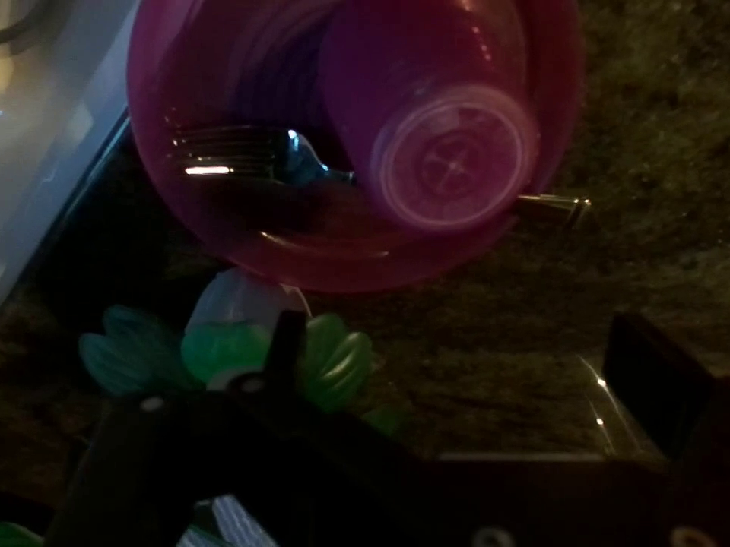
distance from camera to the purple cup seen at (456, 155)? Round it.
It's 17 centimetres away.

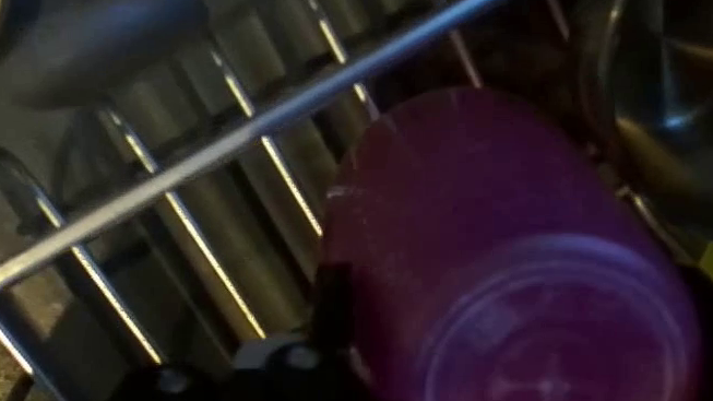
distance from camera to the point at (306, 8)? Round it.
It's 24 centimetres away.

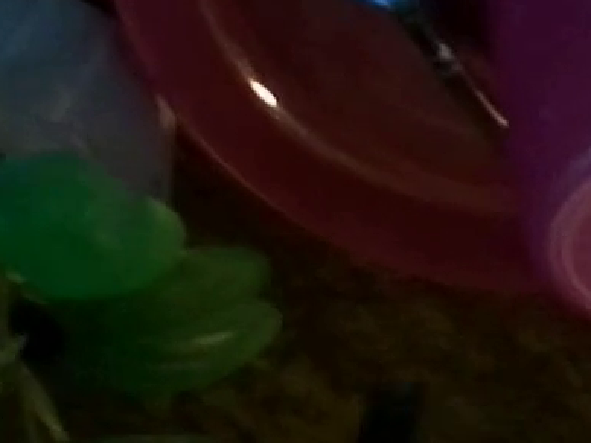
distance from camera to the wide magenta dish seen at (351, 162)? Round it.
It's 30 centimetres away.

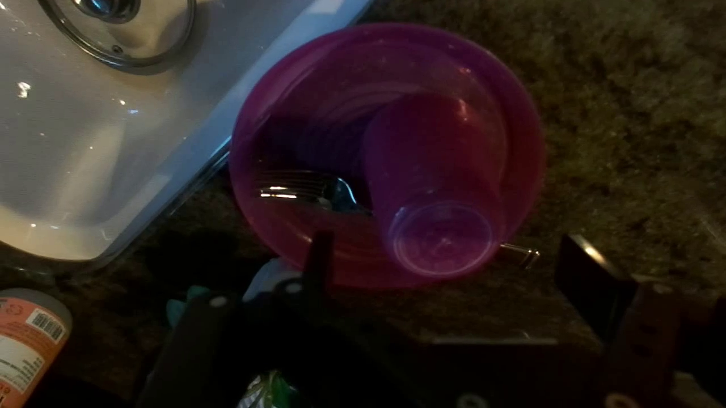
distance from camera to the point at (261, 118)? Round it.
It's 23 centimetres away.

